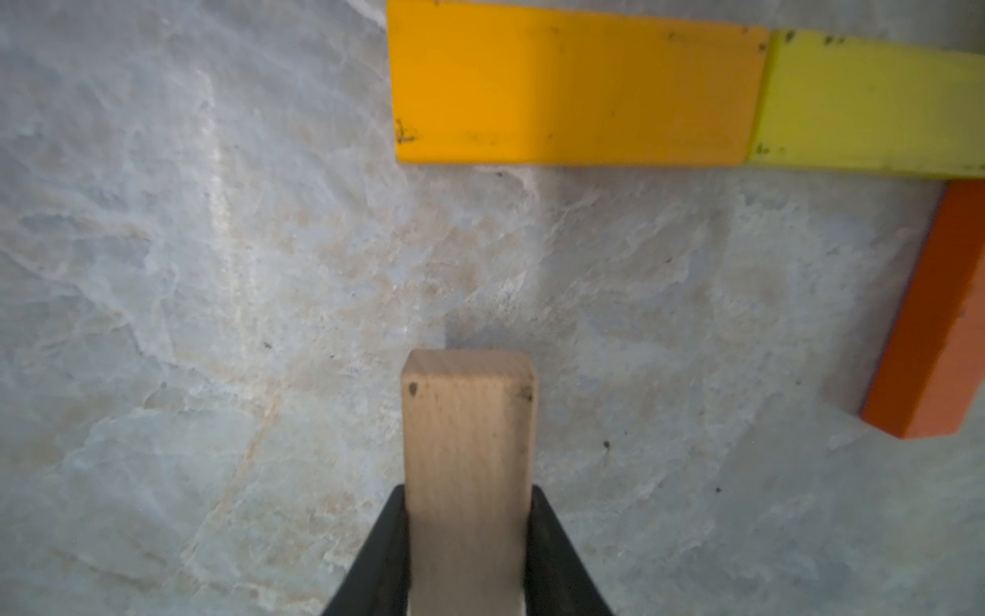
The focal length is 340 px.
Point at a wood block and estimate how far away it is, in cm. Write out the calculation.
Position in the image: (470, 392)
Endpoints: (406, 482), (531, 482)
Size in the image = 531 − 406 = 125 px
Actual size ≈ 2.8 cm
Distance = focal length × actual size / size in the image = 340 × 2.8 / 125 = 7.6 cm
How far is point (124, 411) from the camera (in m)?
0.096
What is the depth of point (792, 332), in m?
0.129
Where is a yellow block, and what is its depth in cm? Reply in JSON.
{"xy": [517, 84], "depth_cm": 7.7}
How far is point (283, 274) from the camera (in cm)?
9.3
